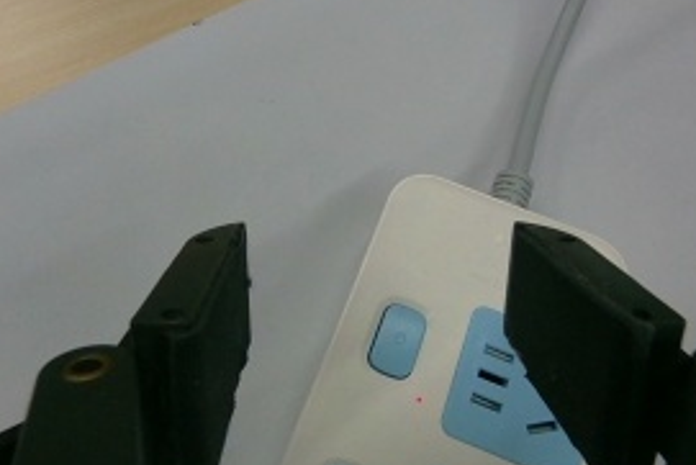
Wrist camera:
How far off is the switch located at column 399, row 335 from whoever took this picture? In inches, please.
Close to 5.6 in.
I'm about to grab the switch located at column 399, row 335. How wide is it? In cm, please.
Maybe 1.2 cm.
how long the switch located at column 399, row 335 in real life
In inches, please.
It's about 0.7 in long.
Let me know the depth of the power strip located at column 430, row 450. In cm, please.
Roughly 13.1 cm.
